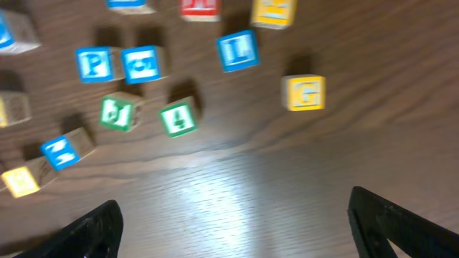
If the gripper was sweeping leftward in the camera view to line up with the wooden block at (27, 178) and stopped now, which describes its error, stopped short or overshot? Stopped short
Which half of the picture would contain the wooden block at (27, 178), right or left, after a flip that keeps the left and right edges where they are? Left
